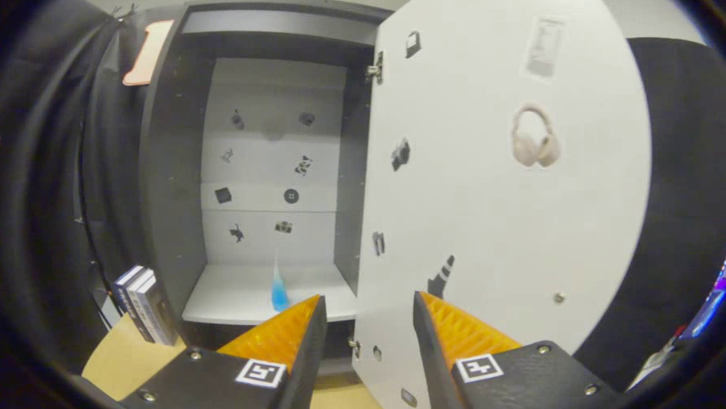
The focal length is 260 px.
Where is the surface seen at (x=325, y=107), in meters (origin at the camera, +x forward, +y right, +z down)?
(0.732, -0.112, -0.327)

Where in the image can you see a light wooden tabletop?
[125, 362]

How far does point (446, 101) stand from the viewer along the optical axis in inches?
10.75

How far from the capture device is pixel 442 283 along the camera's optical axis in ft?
0.92

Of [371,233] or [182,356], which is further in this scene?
[371,233]

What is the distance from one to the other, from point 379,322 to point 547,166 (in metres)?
0.40

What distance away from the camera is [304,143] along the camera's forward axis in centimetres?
73.2

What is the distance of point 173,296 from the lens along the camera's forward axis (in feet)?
1.26

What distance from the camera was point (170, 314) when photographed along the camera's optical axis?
370 millimetres

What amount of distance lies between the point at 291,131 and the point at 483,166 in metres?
0.61

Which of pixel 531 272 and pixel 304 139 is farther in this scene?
pixel 304 139

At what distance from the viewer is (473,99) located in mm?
232

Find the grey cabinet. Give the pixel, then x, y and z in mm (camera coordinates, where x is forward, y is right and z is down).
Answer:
(171,160), at (435, -395, -98)

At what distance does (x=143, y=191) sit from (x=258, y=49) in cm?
50.5

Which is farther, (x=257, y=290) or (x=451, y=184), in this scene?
(x=257, y=290)

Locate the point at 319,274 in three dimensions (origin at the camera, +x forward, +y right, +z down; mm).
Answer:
(719, -124, 227)

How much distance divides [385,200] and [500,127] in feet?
0.79

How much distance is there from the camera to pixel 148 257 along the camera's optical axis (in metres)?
0.35

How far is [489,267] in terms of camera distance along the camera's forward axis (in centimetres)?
21.8
